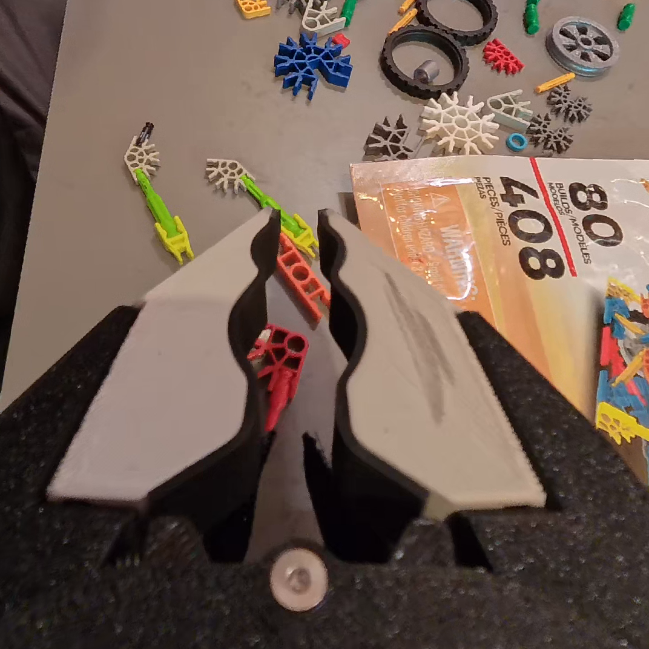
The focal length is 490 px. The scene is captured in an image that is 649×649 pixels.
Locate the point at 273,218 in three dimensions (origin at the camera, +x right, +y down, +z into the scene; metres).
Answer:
(-0.014, -0.029, 0.127)

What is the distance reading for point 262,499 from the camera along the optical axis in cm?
17.1

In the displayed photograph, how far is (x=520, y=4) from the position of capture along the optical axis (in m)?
0.27

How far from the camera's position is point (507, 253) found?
0.19 meters

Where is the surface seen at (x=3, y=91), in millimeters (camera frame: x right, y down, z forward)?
(-215, -158, 300)

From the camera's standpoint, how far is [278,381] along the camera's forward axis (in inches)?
6.96

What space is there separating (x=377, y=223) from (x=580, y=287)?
0.08 meters

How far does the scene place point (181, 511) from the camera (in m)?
0.07

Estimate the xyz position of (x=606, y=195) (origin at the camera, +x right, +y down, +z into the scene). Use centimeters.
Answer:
(12.6, -6.0, 21.9)

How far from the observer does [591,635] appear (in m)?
0.05

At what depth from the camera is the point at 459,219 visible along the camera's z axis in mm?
196

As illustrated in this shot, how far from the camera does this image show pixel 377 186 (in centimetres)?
20.1

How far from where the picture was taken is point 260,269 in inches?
4.18
